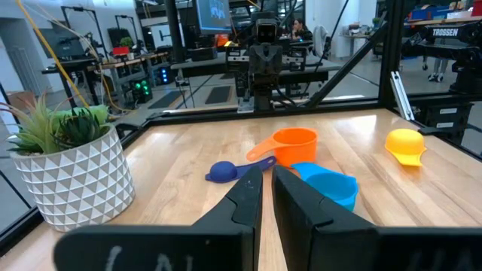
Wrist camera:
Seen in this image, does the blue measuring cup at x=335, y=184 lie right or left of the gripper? Right.
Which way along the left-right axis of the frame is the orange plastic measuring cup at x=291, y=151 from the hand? Right.
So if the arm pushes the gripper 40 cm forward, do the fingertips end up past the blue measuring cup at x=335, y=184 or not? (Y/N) Y.
